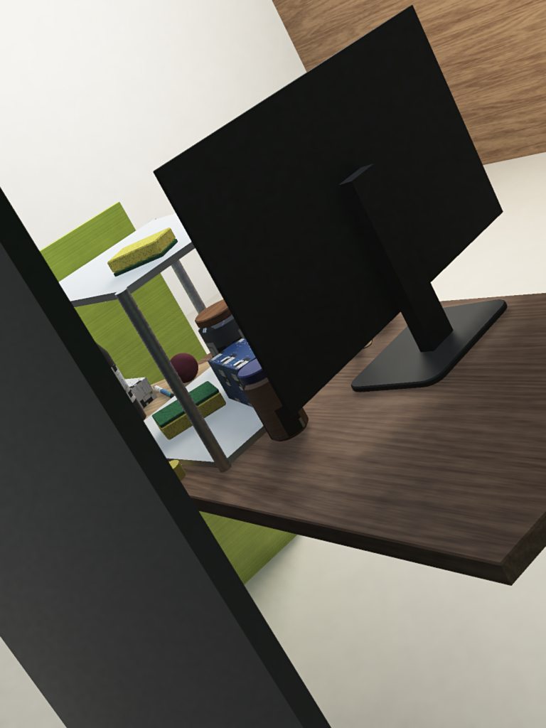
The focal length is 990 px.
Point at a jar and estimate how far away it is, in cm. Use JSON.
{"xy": [269, 404], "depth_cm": 137.2}
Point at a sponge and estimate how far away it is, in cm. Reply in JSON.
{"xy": [142, 252], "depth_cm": 139.9}
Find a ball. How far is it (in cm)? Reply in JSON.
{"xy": [185, 366], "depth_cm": 182.2}
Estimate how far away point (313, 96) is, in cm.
131.9
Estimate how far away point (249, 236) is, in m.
1.227
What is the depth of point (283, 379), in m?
1.245
